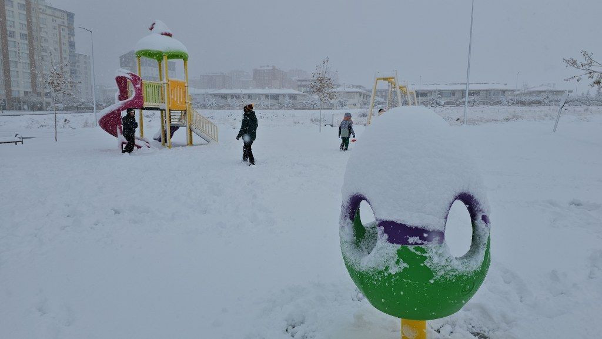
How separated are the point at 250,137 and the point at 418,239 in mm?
8596

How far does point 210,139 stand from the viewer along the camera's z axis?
1692 cm

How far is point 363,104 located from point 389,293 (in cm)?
6751

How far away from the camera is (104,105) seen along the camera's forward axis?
184 feet

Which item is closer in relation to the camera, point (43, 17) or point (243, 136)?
point (243, 136)

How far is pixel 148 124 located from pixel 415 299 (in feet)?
98.1

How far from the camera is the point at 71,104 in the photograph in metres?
59.5

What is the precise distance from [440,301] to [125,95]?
14.3 meters

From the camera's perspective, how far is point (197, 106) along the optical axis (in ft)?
203

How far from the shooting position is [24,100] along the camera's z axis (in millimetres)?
58375

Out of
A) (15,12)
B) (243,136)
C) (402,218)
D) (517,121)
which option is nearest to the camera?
(402,218)

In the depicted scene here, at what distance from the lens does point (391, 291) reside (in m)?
2.12

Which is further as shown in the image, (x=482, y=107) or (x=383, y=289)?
(x=482, y=107)

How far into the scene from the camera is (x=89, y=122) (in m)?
30.1

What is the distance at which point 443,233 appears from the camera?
2.09m

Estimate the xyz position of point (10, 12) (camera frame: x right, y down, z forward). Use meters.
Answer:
(-51.71, -28.08, 61.78)

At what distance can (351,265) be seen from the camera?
235cm

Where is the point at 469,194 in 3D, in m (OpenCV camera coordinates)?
(1.05, 0.16, 2.17)

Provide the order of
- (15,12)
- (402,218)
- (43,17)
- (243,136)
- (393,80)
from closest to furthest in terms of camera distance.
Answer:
1. (402,218)
2. (243,136)
3. (393,80)
4. (15,12)
5. (43,17)

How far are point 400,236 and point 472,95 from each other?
79981 mm

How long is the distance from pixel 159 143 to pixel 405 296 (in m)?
17.5

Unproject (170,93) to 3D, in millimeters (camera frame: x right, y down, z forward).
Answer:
(-6008, -3526, 15992)

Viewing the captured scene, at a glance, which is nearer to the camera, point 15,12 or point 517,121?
point 517,121
